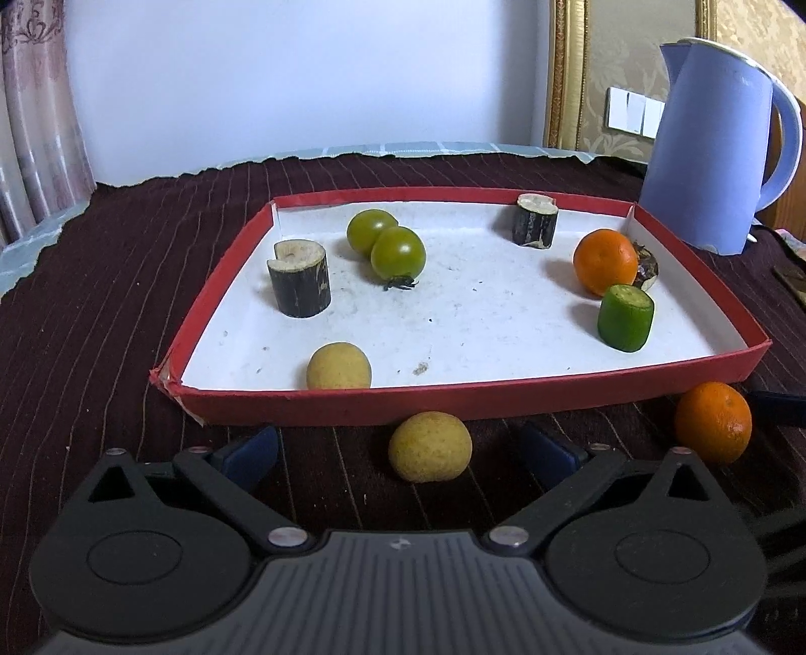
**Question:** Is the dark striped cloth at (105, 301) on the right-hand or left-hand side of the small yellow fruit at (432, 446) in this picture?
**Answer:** left

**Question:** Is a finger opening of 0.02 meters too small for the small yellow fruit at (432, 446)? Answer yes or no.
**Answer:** yes

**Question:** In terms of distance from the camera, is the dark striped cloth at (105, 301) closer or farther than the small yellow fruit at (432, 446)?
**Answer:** farther

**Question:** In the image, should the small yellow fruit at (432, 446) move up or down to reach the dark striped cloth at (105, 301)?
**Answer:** up

